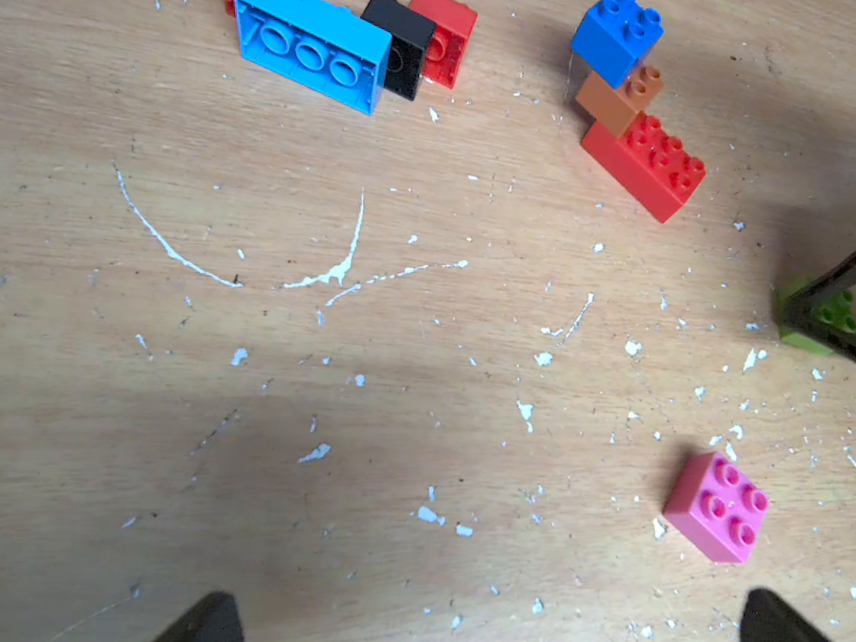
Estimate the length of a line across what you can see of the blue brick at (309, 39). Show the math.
Actual span ≈ 3.7 cm
Endpoints: (291, 79), (327, 2)
Span in the image = √((327 - 291)² + (79 - 2)²) = 85 px
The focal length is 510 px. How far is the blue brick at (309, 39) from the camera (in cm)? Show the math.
Distance from the camera = focal length · actual span / span in the image = 510 · 3.7 / 85 = 22.2 cm
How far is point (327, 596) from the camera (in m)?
0.182
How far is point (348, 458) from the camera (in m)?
0.199
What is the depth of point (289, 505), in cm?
18.7
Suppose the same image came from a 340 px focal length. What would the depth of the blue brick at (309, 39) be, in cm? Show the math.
Distance from the camera = focal length · actual span / span in the image = 340 · 3.7 / 85 = 14.8 cm
